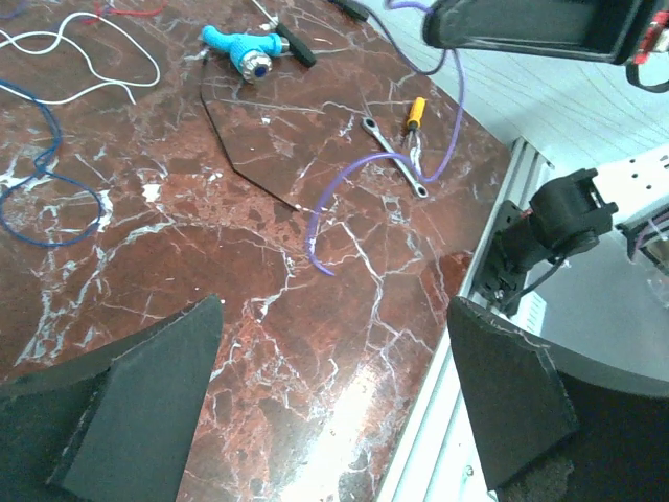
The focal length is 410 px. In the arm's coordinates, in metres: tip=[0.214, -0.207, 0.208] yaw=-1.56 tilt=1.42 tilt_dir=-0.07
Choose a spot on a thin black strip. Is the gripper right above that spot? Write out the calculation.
Thin black strip: pixel (234, 168)
Going straight down, the gripper lands at: (195, 396)
Offset right in the picture ≈ 0.002 m
Offset up in the picture ≈ 0.230 m
Picture right, in the arm's axes = (cos(yaw), sin(yaw)) = (cos(-1.56), sin(-1.56)) = (0.011, -1.000)
Picture up, in the arm's axes = (-sin(yaw), cos(yaw)) = (1.000, 0.011)
Move = offset right · picture right + offset up · picture up = 0.002 · (0.011, -1.000) + 0.230 · (1.000, 0.011) = (0.230, 0.001) m
Target = tip + move = (0.214, -0.207) + (0.230, 0.001) = (0.444, -0.206) m
Distance to move = √(0.230² + 0.001²) = 0.230 m
Lined up (within 0.02 m)? 0.230 ≥ 0.02, so no
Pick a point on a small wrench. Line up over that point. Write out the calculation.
Small wrench: pixel (406, 172)
Going straight down, the gripper lands at: (195, 396)
Offset right in the picture ≈ 0.223 m
Offset up in the picture ≈ 0.308 m
Picture right, in the arm's axes = (cos(yaw), sin(yaw)) = (cos(-1.56), sin(-1.56)) = (0.011, -1.000)
Picture up, in the arm's axes = (-sin(yaw), cos(yaw)) = (1.000, 0.011)
Move = offset right · picture right + offset up · picture up = 0.223 · (0.011, -1.000) + 0.308 · (1.000, 0.011) = (0.310, -0.220) m
Target = tip + move = (0.214, -0.207) + (0.310, -0.220) = (0.524, -0.427) m
Distance to move = √(0.310² + (-0.220)²) = 0.380 m
Lined up to begin with (within 0.02 m)? 0.380 ≥ 0.02, so no
